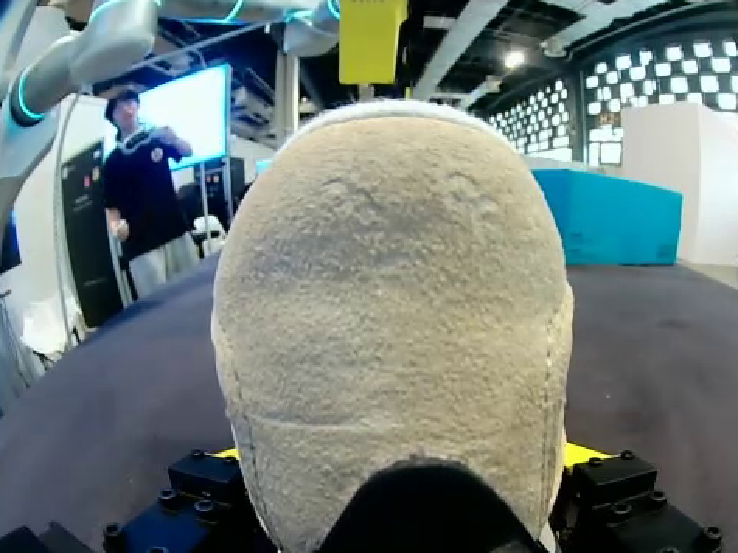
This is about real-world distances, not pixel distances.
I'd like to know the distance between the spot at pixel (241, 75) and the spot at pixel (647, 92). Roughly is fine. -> About 273 inches.
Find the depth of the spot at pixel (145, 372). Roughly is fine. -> About 8 inches.
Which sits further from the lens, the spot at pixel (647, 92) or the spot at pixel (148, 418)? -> The spot at pixel (647, 92).
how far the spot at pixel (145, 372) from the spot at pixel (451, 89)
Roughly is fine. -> About 302 inches.
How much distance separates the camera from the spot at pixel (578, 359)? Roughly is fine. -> About 7 inches.
